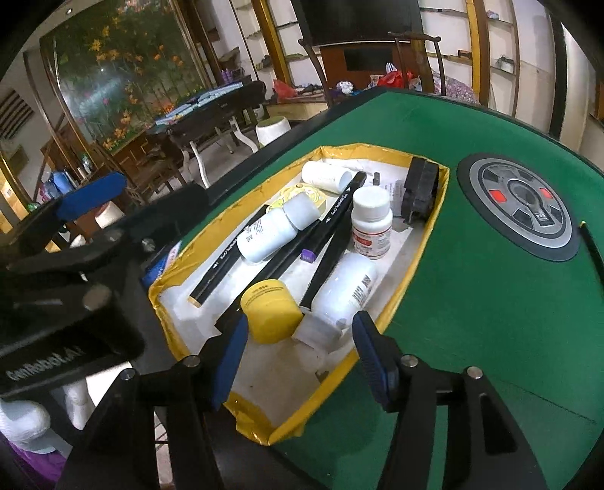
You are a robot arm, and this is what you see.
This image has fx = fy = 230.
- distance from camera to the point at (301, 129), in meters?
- 0.445 m
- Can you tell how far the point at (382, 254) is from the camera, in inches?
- 8.0 in
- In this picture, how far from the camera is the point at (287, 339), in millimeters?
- 178 mm
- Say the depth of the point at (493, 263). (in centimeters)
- 17.2 cm
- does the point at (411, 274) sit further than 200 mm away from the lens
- No
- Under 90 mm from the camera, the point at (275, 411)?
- No
